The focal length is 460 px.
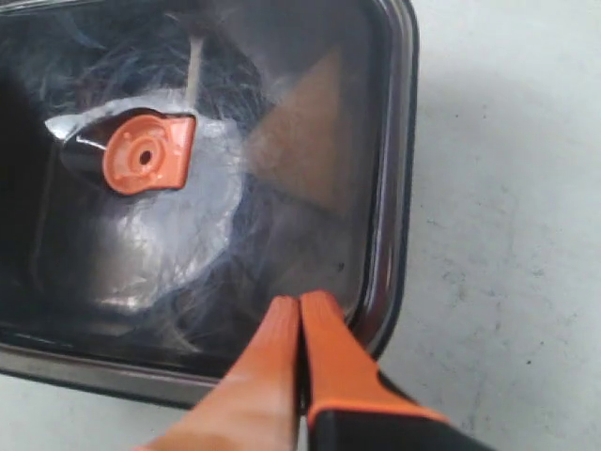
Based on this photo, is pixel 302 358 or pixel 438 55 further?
pixel 438 55

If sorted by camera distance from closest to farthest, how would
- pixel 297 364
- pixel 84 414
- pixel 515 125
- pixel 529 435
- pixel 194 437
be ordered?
pixel 194 437, pixel 297 364, pixel 529 435, pixel 515 125, pixel 84 414

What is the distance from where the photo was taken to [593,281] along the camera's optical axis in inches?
6.91

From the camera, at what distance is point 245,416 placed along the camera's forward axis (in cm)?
6.7

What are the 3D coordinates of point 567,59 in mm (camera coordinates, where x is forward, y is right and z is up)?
(196, 113, 61)

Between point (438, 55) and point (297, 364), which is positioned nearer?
point (297, 364)

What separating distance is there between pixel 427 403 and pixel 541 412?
0.040m

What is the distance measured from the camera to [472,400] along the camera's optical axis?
0.585 feet

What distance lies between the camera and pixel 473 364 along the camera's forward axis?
0.181 m

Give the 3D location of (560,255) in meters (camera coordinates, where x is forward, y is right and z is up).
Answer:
(0.181, 0.101, -0.019)

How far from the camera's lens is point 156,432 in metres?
0.214

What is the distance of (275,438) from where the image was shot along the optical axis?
61 millimetres

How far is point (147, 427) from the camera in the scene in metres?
0.216

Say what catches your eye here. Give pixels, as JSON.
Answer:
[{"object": "cheese", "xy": [305, 141]}]

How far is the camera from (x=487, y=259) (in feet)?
0.617

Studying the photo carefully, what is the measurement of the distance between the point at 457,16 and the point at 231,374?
19.7 centimetres

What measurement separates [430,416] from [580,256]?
0.144 metres

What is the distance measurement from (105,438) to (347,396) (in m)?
0.196
